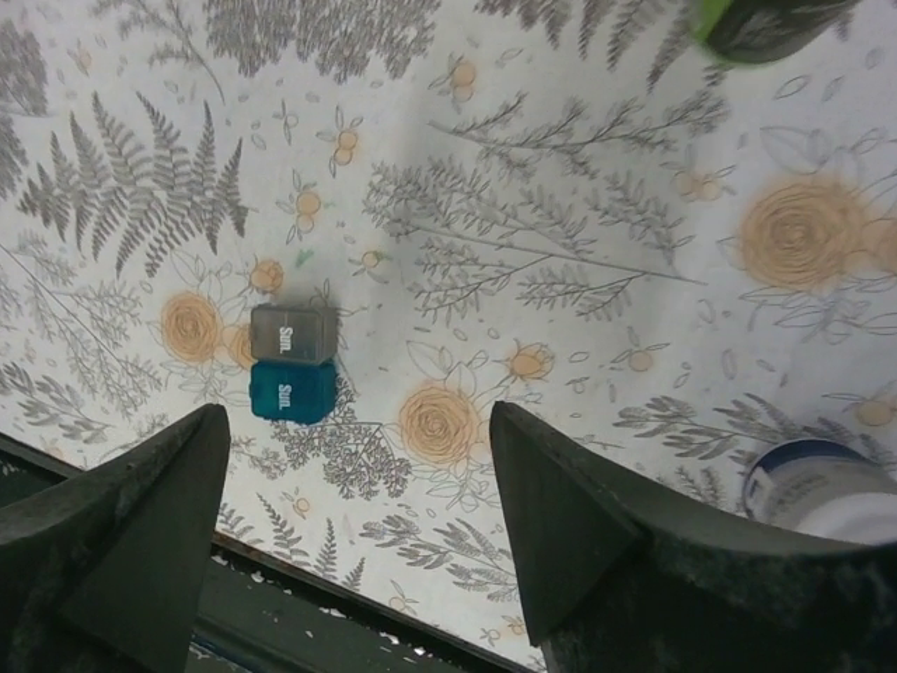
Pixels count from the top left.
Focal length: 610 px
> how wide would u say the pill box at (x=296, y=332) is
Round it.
1 inch
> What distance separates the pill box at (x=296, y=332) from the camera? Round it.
12 inches
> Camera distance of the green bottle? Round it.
8 inches
